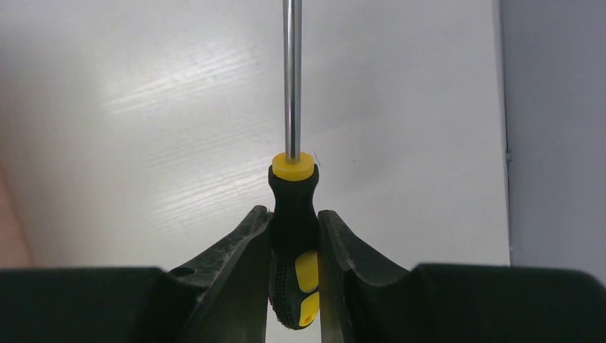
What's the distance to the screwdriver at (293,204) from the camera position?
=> 0.122 meters.
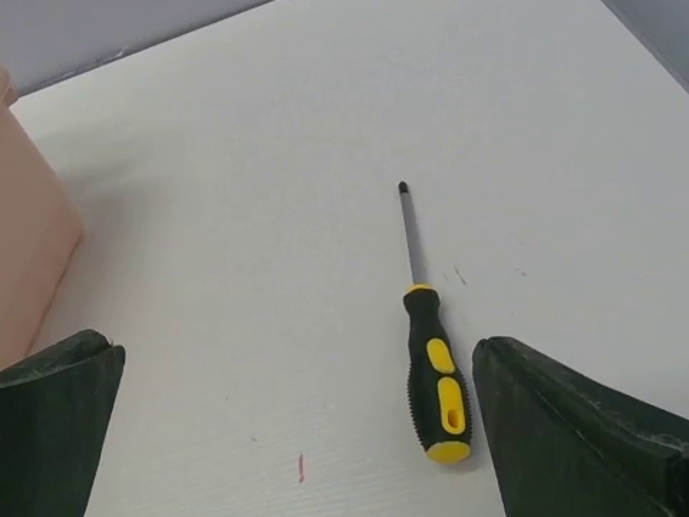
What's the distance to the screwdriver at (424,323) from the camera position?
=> 0.340 meters.
